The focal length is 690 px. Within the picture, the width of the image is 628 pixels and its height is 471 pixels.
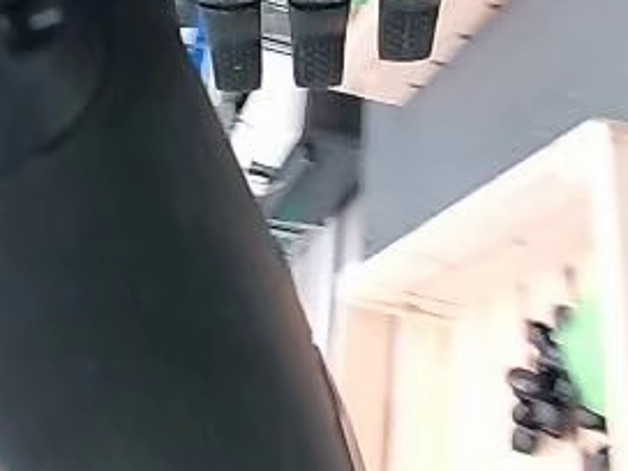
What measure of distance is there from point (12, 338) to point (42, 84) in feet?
0.072

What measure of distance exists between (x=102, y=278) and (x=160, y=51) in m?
0.020

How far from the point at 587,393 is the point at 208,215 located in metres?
0.486

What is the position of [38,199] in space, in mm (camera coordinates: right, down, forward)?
(-21, -3, 50)

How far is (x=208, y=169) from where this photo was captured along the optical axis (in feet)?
0.200

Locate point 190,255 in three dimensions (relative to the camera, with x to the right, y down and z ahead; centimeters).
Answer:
(-1.1, 0.2, 6.0)

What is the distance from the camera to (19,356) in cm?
5.7

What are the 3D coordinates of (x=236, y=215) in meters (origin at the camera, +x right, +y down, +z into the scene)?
(-0.007, -0.002, 0.064)

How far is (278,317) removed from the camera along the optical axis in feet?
0.230

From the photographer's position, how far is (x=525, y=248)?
0.490 meters

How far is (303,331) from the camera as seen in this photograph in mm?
76

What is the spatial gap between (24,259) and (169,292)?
0.040ft

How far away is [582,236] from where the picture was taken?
0.464 meters

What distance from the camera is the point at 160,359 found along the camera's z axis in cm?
6.2

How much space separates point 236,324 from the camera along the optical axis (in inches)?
2.56

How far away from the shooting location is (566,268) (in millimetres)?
511
